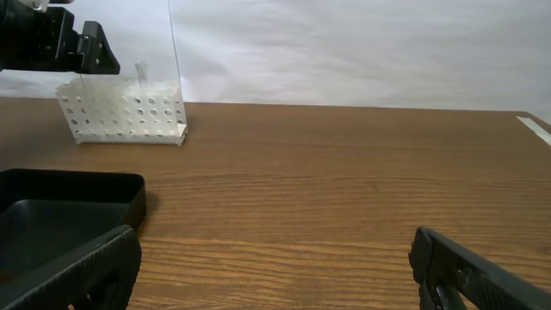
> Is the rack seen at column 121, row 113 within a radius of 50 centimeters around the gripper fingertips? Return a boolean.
True
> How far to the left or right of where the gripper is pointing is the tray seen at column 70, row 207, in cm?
left 25.9
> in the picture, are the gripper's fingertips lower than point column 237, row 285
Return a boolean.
False
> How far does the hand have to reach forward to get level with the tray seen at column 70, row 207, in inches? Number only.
6.4
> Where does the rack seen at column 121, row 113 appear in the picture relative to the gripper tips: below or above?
Above
